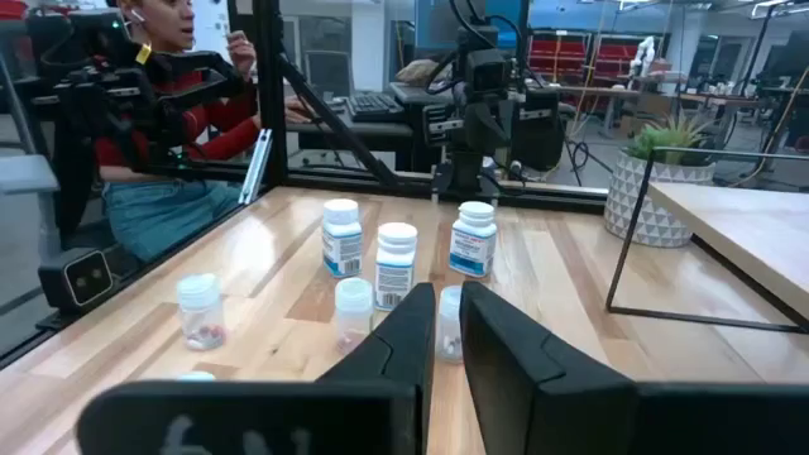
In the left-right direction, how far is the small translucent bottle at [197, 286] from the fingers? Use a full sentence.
The left/right displacement of the small translucent bottle at [197, 286] relative to the tool tip is 7in to the left.
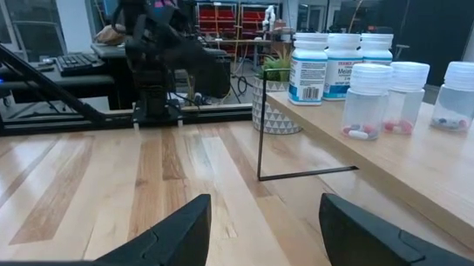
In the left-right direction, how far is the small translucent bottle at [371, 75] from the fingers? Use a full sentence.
The left/right displacement of the small translucent bottle at [371, 75] relative to the tool tip is 4in to the right.
